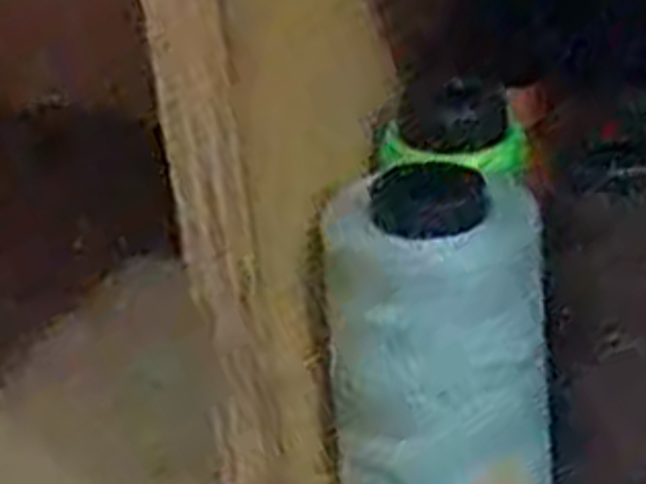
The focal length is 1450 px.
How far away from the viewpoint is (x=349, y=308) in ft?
1.19

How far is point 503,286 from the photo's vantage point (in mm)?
367

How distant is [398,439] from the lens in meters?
0.36

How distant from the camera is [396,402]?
1.182 feet

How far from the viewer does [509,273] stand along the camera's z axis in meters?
0.37

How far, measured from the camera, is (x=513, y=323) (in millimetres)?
371
